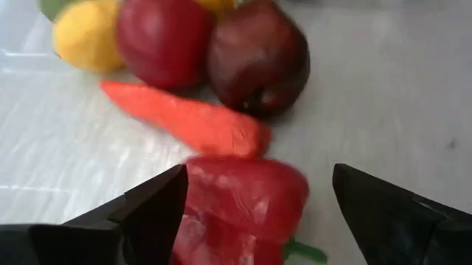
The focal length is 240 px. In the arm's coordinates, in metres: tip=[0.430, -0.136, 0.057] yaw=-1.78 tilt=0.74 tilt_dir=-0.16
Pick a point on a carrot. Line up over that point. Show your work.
Carrot: pixel (188, 121)
Spot straight below the gripper: (260, 176)
Gap right in the image ≈ -0.044 m
Gap up in the image ≈ 0.042 m
Image right, in the arm's axes = (cos(yaw), sin(yaw)) = (cos(-1.78), sin(-1.78)) = (-0.208, -0.978)
Image up, in the arm's axes = (-sin(yaw), cos(yaw)) = (0.978, -0.208)
Move = gap right * image right + gap up * image up = -0.044 * (-0.208, -0.978) + 0.042 * (0.978, -0.208) = (0.050, 0.034) m
New position = tip + move = (0.430, -0.136) + (0.050, 0.034) = (0.480, -0.102) m
Length of the move = sqrt(0.050^2 + 0.034^2) = 0.060 m
Lined up already (within 0.02 m)? 0.060 >= 0.02, so no
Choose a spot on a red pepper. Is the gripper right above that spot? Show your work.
Red pepper: pixel (243, 202)
Spot straight below the gripper: (260, 176)
Gap right in the image ≈ -0.008 m
Gap up in the image ≈ -0.012 m
Image right, in the arm's axes = (cos(yaw), sin(yaw)) = (cos(-1.78), sin(-1.78)) = (-0.208, -0.978)
Image up, in the arm's axes = (-sin(yaw), cos(yaw)) = (0.978, -0.208)
Move = gap right * image right + gap up * image up = -0.008 * (-0.208, -0.978) + (-0.012) * (0.978, -0.208) = (-0.010, 0.010) m
New position = tip + move = (0.430, -0.136) + (-0.010, 0.010) = (0.420, -0.126) m
Length of the move = sqrt((-0.010)^2 + 0.010^2) = 0.014 m
Lined up (within 0.02 m)? 0.014 < 0.02, so yes
